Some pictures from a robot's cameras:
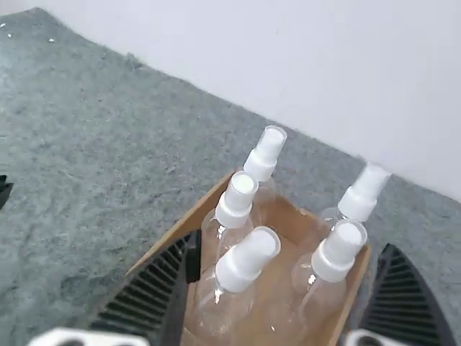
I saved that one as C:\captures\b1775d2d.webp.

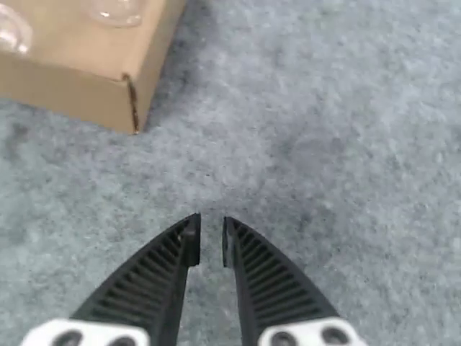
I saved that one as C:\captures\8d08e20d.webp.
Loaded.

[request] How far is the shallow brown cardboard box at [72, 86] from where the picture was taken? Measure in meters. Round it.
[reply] 0.14 m.
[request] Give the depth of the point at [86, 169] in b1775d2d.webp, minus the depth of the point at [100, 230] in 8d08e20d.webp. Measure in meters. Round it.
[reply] 0.24 m.
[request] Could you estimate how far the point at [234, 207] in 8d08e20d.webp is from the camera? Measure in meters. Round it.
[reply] 0.17 m.
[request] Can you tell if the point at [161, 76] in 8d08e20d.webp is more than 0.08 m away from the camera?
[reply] Yes.
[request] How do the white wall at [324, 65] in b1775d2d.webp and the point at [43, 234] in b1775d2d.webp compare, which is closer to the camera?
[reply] The point at [43, 234] in b1775d2d.webp.
